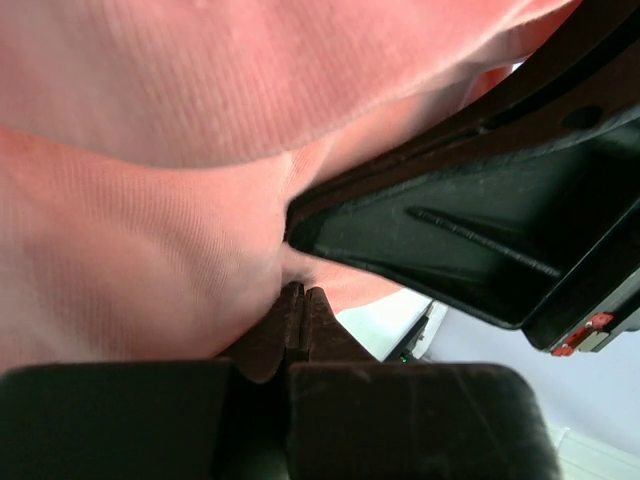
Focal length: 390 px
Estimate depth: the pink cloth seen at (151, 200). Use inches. 2.7 in.
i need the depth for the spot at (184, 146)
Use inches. 2.6 in.
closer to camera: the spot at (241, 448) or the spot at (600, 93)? The spot at (241, 448).
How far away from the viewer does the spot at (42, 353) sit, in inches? 2.8 in.
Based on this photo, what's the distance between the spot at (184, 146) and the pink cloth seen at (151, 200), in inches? 0.5 in.
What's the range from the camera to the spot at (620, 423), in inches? 25.7 in.
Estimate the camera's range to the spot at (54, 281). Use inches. 2.6 in.
